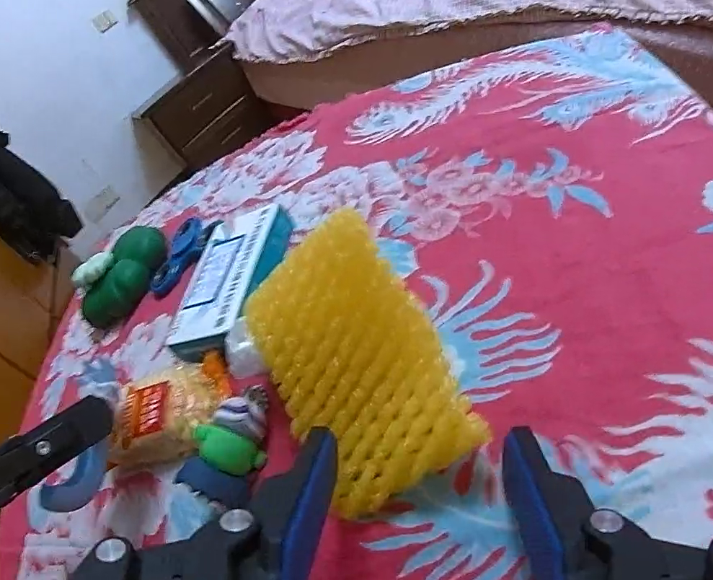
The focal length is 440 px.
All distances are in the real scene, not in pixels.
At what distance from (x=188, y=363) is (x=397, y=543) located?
5.17 inches

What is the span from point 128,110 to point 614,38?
1967 millimetres

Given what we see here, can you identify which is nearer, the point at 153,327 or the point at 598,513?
the point at 598,513

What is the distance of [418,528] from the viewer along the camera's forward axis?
11.8 centimetres

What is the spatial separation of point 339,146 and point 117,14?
1912 millimetres

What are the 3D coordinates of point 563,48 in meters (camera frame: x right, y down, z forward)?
(0.142, -0.179, 0.261)

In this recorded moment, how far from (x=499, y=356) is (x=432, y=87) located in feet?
0.759

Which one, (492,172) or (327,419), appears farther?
(492,172)

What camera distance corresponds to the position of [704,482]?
0.272ft

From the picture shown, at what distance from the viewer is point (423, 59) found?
833mm

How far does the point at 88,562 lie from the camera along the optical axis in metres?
0.062

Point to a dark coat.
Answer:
(4,185)

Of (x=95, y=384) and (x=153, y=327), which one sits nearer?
(x=95, y=384)

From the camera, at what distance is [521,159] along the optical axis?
20.1 centimetres

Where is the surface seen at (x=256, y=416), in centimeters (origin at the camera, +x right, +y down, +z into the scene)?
(-3.9, 4.8, 16.2)

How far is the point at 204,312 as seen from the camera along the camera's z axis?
0.691ft

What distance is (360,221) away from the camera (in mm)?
123

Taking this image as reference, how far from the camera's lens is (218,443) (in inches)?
6.02
